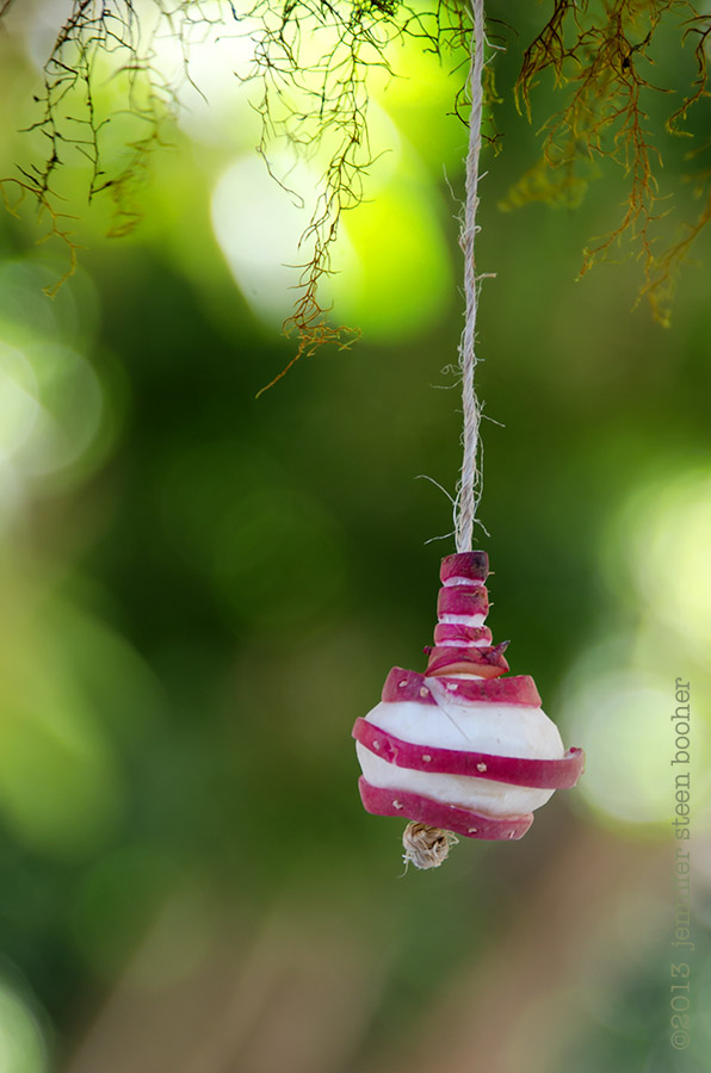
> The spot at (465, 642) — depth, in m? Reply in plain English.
The camera is separated from the spot at (465, 642) by 0.226 meters.
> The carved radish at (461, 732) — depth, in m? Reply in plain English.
The camera is separated from the carved radish at (461, 732) by 0.216 meters.
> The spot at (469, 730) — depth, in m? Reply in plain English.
The camera is separated from the spot at (469, 730) by 0.216 meters.
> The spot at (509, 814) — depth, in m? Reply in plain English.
The camera is separated from the spot at (509, 814) by 0.219 meters.
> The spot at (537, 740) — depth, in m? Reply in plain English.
The camera is separated from the spot at (537, 740) by 0.218 meters.
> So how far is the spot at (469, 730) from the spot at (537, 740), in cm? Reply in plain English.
The segment joining the spot at (469, 730) and the spot at (537, 740) has a length of 1.1 centimeters.
